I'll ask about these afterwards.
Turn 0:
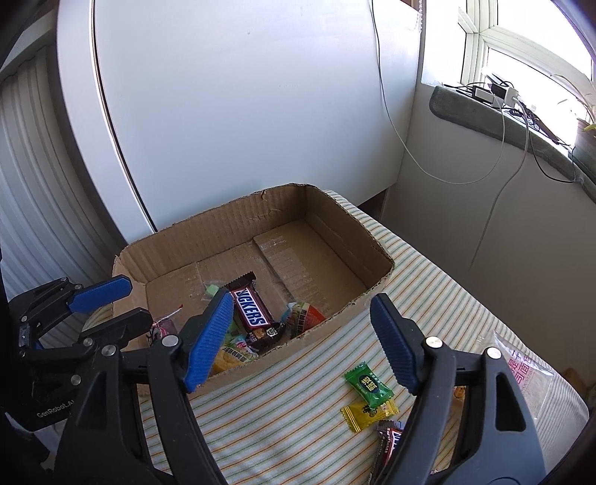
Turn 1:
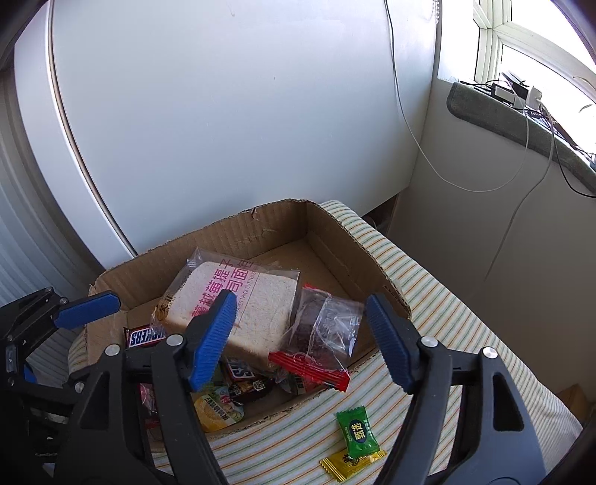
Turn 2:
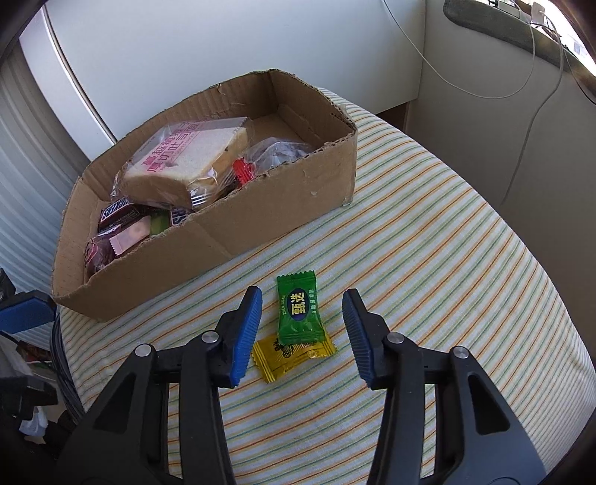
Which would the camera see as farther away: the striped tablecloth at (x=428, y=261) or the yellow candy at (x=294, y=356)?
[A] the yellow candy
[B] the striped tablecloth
B
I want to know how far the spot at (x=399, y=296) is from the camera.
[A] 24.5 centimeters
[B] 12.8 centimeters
B
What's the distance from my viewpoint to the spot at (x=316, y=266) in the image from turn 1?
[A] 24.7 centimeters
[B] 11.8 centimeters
A
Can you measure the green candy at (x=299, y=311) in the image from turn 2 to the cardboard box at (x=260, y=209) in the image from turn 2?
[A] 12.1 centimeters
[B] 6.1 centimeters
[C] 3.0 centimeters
B
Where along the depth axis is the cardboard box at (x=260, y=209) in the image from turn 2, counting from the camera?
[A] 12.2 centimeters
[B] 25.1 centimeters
A
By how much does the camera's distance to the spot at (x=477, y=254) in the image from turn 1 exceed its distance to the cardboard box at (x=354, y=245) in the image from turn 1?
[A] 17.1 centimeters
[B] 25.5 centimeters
B
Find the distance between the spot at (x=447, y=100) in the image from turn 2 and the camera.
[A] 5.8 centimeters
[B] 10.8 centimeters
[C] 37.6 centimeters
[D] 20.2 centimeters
C
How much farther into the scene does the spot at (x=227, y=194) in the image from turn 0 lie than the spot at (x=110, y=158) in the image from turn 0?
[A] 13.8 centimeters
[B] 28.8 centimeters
A
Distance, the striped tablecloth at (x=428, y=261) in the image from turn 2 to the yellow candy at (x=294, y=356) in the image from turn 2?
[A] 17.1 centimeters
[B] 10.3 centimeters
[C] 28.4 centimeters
B
